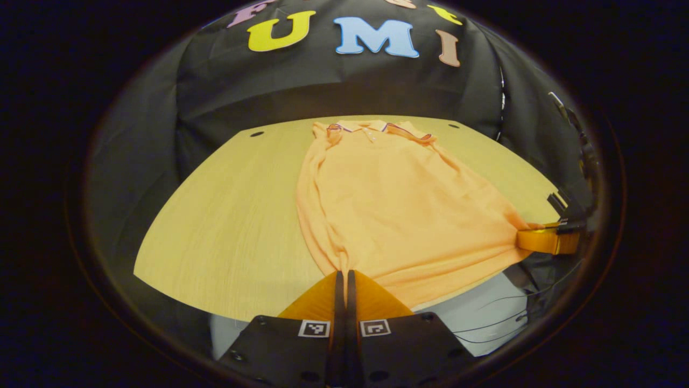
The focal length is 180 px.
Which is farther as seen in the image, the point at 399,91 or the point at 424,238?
the point at 399,91

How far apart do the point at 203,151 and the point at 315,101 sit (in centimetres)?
72.9

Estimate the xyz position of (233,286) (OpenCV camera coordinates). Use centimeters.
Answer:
(-12.5, 11.2, 13.9)

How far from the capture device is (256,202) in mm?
255

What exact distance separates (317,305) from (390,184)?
240 millimetres

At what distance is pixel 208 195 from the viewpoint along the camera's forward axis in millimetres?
274

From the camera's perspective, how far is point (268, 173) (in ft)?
1.070

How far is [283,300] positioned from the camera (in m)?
0.133

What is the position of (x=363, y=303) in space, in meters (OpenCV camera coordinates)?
(0.012, 0.076, 0.091)

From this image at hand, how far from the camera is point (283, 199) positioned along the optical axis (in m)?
0.261

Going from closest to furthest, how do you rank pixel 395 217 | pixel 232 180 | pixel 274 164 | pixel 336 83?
pixel 395 217 < pixel 232 180 < pixel 274 164 < pixel 336 83

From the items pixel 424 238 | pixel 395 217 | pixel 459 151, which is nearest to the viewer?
pixel 424 238

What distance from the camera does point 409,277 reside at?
14.8 centimetres

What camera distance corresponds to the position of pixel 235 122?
0.672 meters

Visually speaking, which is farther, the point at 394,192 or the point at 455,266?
the point at 394,192

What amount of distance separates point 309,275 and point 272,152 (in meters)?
0.382

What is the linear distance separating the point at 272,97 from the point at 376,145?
0.604 metres

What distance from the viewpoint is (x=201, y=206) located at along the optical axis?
0.248m

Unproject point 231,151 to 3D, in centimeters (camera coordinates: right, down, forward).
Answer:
(-37.9, -17.8, 46.6)

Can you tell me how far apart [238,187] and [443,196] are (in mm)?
369

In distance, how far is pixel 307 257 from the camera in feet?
0.584

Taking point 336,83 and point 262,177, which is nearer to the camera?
point 262,177

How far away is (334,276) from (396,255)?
7.7 cm
